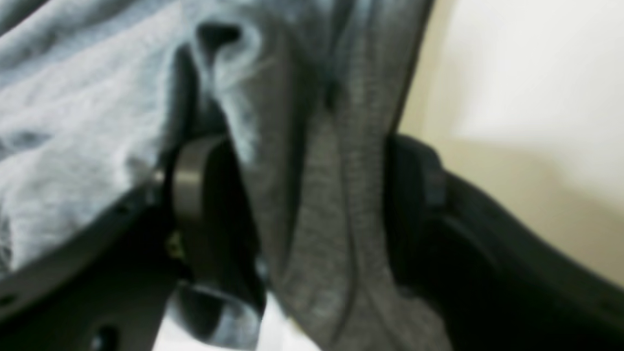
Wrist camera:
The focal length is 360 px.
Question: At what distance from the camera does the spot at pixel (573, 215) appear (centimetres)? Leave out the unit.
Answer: 9.7

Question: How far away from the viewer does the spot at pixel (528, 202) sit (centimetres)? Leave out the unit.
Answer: 10.2

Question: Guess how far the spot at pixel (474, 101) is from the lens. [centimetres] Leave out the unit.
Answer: 11.1

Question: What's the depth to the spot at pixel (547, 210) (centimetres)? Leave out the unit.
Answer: 9.9

